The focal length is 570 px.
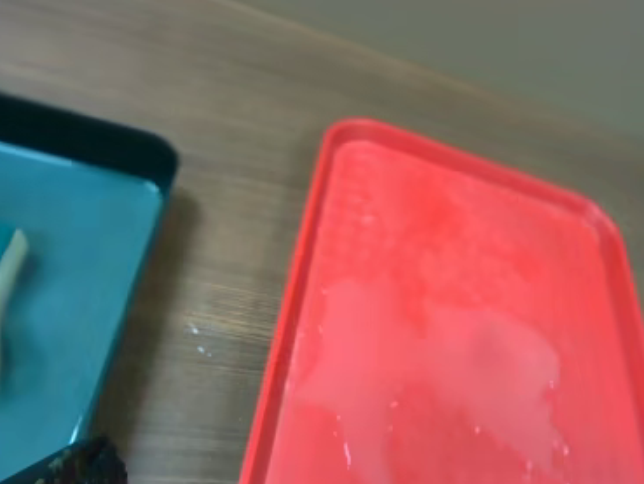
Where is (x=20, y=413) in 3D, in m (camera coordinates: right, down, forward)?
(-0.150, 0.087, 0.305)

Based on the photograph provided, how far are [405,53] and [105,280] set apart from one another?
40.6 centimetres

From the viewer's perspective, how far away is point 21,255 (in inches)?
13.65

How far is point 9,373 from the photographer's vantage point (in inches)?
12.44

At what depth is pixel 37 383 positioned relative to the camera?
31.6cm

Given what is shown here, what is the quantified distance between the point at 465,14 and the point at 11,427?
1.711 ft

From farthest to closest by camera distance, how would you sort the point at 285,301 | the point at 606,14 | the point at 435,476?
the point at 606,14 → the point at 285,301 → the point at 435,476

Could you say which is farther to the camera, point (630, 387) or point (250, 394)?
point (630, 387)

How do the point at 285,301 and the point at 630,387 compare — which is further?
the point at 630,387

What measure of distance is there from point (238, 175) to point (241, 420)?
0.19m

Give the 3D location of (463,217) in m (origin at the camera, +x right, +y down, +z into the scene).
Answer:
(0.124, -0.021, 0.483)

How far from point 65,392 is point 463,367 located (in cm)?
24.4

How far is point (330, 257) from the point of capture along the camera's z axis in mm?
418

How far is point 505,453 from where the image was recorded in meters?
0.35

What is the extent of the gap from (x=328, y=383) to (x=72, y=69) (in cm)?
31.6

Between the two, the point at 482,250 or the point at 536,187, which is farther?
the point at 536,187

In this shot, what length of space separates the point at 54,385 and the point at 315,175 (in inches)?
8.97

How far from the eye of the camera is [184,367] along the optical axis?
343mm

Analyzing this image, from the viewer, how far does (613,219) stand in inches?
21.67

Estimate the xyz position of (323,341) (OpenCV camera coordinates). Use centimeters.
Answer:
(0.2, 6.5, 37.3)

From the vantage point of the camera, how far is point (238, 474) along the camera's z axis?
0.31m

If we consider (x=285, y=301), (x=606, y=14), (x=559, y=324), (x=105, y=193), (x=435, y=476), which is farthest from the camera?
(x=606, y=14)

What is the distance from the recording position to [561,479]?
0.35 metres
